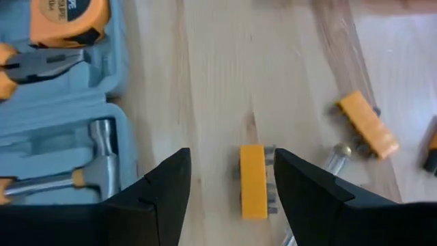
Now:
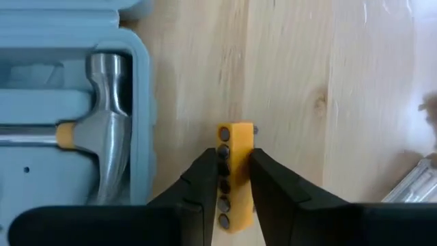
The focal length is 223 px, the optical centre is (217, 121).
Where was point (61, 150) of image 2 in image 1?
[75, 188]
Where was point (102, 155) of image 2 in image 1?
[103, 186]
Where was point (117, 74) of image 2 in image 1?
[107, 132]
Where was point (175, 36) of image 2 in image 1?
[145, 100]
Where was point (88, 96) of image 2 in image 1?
[91, 149]
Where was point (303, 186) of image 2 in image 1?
on the gripper
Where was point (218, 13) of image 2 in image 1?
[171, 79]
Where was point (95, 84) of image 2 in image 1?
[95, 140]
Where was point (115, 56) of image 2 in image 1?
[105, 120]
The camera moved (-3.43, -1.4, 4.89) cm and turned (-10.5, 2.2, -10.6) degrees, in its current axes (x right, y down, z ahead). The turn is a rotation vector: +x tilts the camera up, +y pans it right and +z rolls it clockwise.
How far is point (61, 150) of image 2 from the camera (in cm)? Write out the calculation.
Same point in image 1: (75, 188)
Lens distortion: small
Without the rotation = (75, 188) rotated by (10.5, -2.2, 10.6) degrees = (60, 119)
Parallax in y = 119 - 150 = -31 px
Pixels from centre = 119 - 121 = -2 px
Depth = (focal length * move down - pixels from centre * move ahead) / parallax = (223 * (-1.4) - (-2) * 4.89) / (-31) = (-312.2 - (-9.78)) / (-31) = -302.42 / (-31) = 9.8 cm
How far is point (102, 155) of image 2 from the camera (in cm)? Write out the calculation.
Same point in image 1: (103, 186)
Lens distortion: small
Without the rotation = (103, 186) rotated by (10.5, -2.2, 10.6) degrees = (89, 122)
Parallax in y = 122 - 155 = -33 px
Pixels from centre = 122 - 121 = 1 px
Depth = (focal length * move down - pixels from centre * move ahead) / parallax = (223 * (-1.4) - 1 * 4.89) / (-33) = (-312.2 - 4.89) / (-33) = -317.09 / (-33) = 9.6 cm
